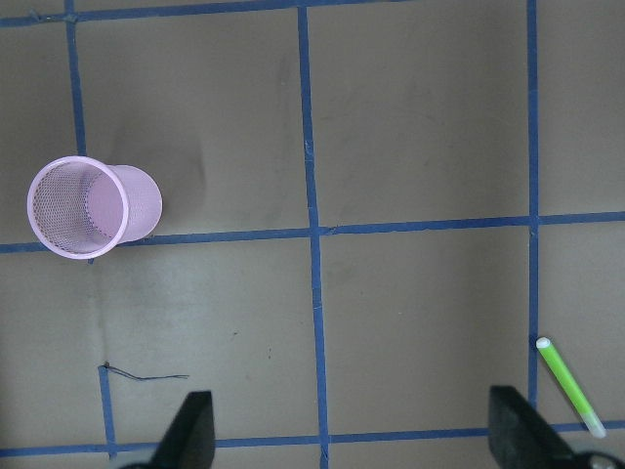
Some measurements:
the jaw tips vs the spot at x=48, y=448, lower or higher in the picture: higher
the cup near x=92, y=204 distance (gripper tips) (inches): 17
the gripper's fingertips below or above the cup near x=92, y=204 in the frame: below
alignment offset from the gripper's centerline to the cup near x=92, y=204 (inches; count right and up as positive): -10, 2
